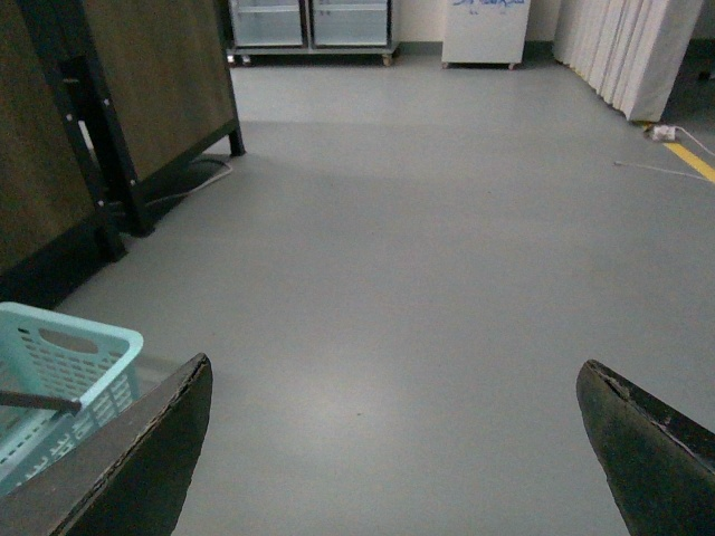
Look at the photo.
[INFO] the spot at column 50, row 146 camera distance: 93.0 centimetres.
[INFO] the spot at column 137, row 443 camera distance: 7.0 centimetres.
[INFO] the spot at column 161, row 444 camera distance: 7.6 centimetres.
